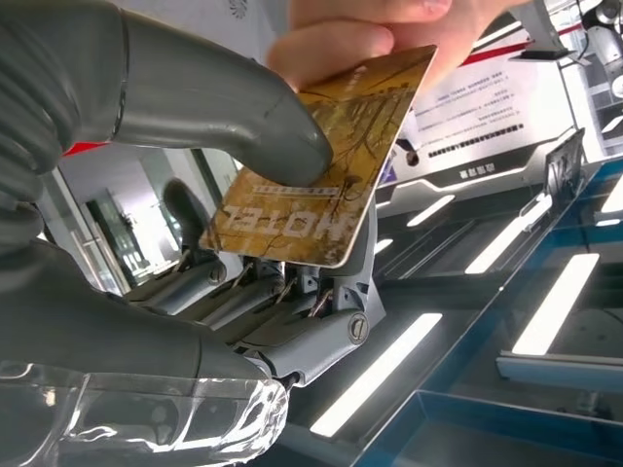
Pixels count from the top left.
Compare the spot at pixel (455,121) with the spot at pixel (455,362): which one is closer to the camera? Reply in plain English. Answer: Between the spot at pixel (455,362) and the spot at pixel (455,121), the nearer to the camera turns out to be the spot at pixel (455,362).
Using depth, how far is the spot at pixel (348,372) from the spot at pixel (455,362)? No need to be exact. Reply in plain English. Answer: As the crow flies, the spot at pixel (348,372) to the spot at pixel (455,362) is 1.0 m.
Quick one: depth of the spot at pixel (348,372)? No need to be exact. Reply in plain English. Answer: The estimated depth of the spot at pixel (348,372) from the camera is 3.4 m.
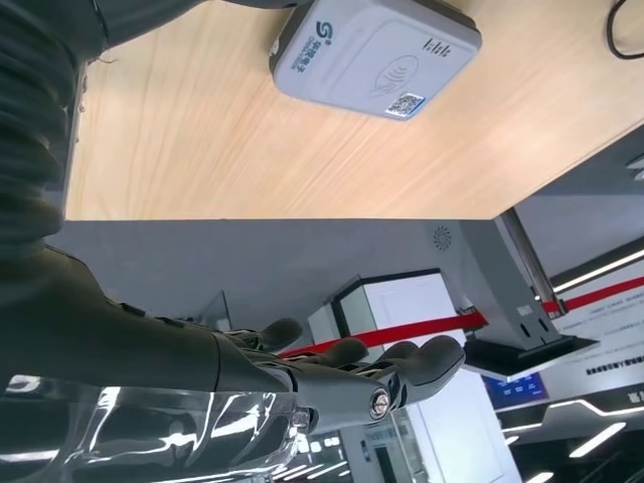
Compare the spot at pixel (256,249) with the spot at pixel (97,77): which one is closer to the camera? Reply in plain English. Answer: Between the spot at pixel (97,77) and the spot at pixel (256,249), the nearer to the camera turns out to be the spot at pixel (97,77).
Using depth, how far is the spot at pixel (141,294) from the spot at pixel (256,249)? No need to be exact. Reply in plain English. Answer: As the crow flies, the spot at pixel (141,294) to the spot at pixel (256,249) is 0.8 m.
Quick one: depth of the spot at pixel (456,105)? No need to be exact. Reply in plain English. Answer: The estimated depth of the spot at pixel (456,105) from the camera is 0.4 m.
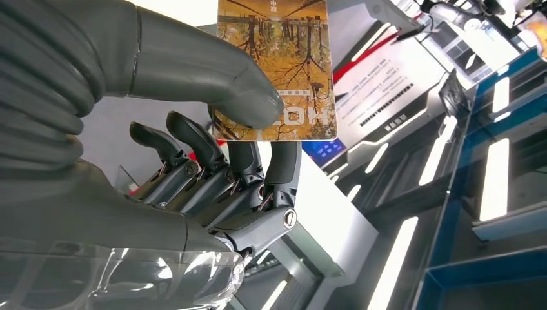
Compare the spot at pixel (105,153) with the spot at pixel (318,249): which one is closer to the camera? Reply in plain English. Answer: Between the spot at pixel (318,249) and the spot at pixel (105,153), the nearer to the camera turns out to be the spot at pixel (105,153).
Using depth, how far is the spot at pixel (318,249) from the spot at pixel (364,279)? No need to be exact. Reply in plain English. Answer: As the crow flies, the spot at pixel (318,249) to the spot at pixel (364,279) is 0.6 m.
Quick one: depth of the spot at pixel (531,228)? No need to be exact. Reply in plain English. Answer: The estimated depth of the spot at pixel (531,228) from the camera is 2.1 m.
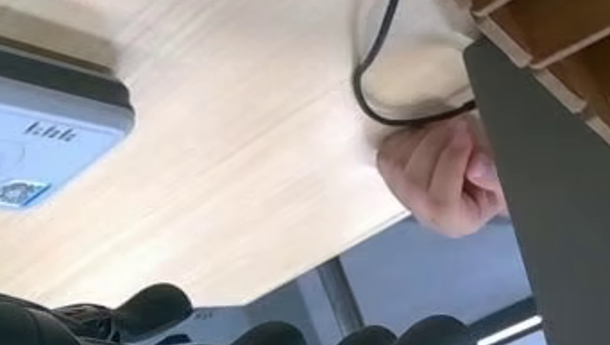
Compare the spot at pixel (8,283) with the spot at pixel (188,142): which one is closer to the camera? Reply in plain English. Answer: Between the spot at pixel (188,142) and the spot at pixel (8,283), the nearer to the camera turns out to be the spot at pixel (188,142).
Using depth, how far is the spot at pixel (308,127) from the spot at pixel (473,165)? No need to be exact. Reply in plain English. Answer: As the crow flies, the spot at pixel (308,127) to the spot at pixel (473,165) is 0.1 m.
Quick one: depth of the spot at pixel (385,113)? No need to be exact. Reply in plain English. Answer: The estimated depth of the spot at pixel (385,113) from the camera is 0.5 m.
